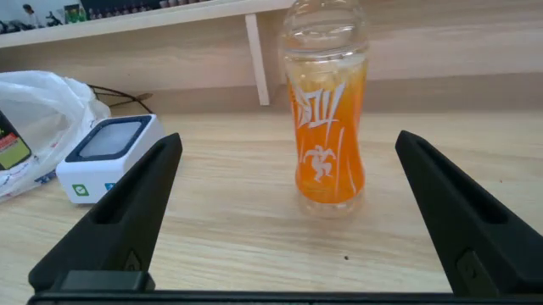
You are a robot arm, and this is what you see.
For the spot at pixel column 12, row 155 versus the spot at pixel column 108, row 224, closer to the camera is the spot at pixel column 108, row 224.
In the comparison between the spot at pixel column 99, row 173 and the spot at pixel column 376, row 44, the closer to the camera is the spot at pixel column 99, row 173.
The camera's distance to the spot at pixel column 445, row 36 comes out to forty-four centimetres.
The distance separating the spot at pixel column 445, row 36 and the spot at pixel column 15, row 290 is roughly sixty-three centimetres.
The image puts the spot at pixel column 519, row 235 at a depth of seven centimetres.
